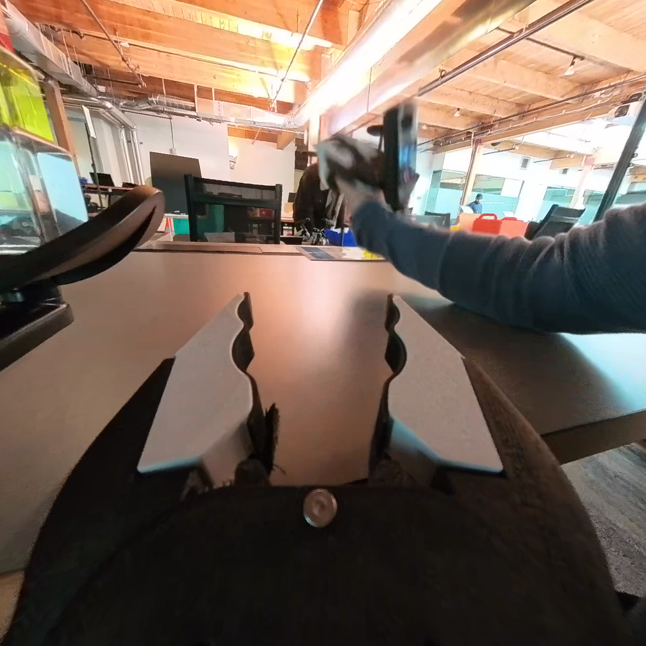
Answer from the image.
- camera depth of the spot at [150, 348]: 8 inches
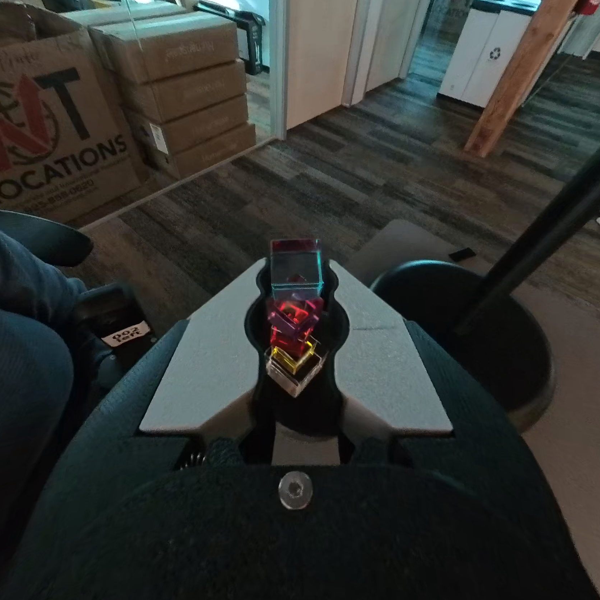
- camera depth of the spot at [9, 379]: 11 inches
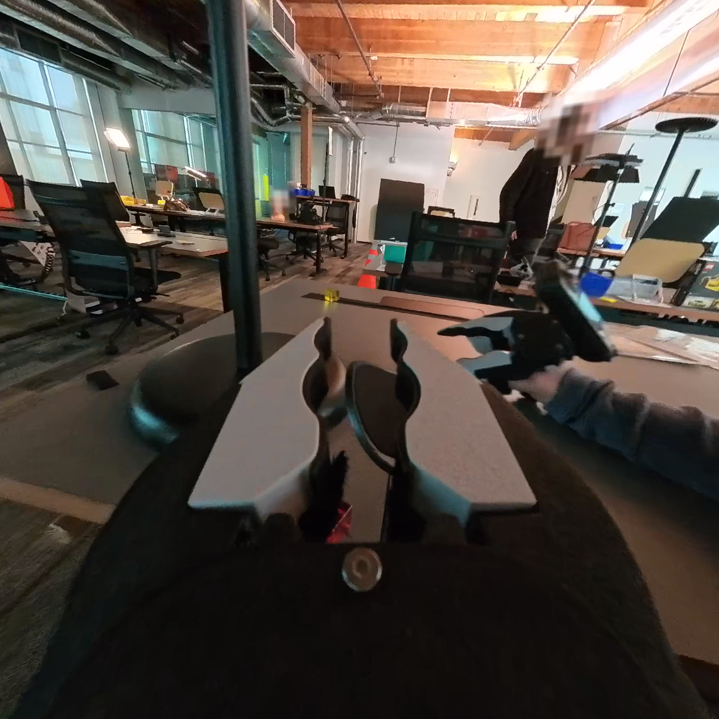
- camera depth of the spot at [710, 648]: 7 inches
